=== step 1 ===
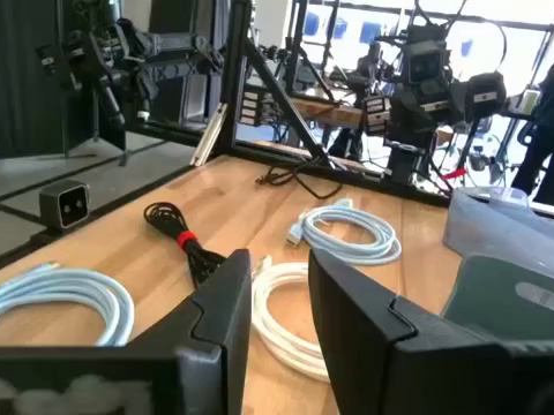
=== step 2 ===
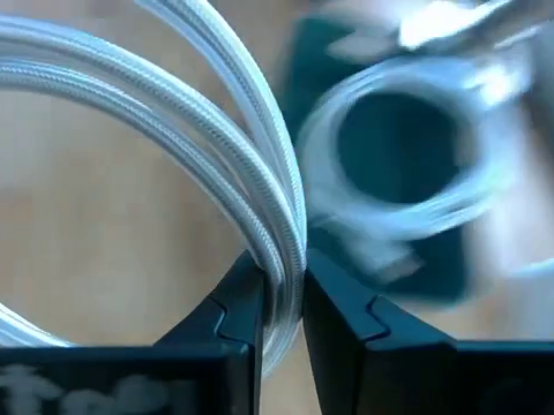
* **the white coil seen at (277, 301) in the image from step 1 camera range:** 14.7 in.
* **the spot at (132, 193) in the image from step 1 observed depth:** 21.5 in.
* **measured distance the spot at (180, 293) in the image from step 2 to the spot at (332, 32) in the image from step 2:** 9.3 in.
